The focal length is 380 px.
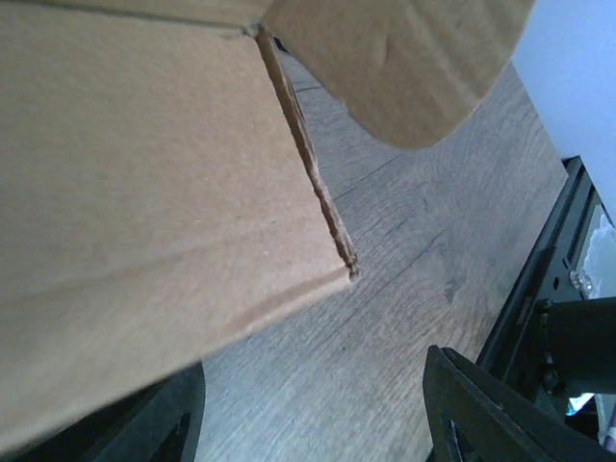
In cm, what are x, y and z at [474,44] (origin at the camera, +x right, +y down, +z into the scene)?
(2.4, -2.8, 5.5)

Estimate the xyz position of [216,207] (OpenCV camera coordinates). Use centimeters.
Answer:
(-1.4, -0.4, 5.3)

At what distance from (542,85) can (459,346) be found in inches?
15.48

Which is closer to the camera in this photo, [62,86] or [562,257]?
[62,86]

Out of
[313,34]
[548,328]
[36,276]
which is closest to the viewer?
[36,276]

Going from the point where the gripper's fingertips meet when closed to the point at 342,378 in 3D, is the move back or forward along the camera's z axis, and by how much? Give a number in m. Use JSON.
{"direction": "forward", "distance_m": 0.077}

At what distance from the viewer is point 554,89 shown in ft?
1.49

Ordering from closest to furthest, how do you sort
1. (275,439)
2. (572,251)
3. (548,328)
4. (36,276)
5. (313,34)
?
(36,276)
(313,34)
(275,439)
(548,328)
(572,251)

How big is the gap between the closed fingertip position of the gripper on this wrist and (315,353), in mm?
74

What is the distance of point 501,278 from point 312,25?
272 millimetres

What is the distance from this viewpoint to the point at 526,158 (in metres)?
0.38

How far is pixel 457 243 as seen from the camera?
0.26 meters

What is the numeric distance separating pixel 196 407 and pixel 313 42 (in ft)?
0.28

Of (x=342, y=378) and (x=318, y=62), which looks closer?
(x=318, y=62)

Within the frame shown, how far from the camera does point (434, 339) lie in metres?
0.22

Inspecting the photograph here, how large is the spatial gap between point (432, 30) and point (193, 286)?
50 millimetres

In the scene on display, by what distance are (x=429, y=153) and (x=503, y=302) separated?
0.12 metres

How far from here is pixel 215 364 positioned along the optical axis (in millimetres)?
139

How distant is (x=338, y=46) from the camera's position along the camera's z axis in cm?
6.4

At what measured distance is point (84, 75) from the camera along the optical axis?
0.157 feet

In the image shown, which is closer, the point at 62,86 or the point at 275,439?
the point at 62,86

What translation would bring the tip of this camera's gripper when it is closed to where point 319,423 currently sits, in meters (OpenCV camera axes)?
(0.002, 0.046, 0.064)

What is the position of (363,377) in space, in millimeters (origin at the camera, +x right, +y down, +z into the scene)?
(25, 68, 179)

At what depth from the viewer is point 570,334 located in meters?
0.25

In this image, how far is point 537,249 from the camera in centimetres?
33.3

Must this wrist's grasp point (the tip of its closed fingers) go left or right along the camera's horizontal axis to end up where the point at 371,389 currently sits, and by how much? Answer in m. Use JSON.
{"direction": "right", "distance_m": 0.028}

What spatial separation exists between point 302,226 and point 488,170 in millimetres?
301
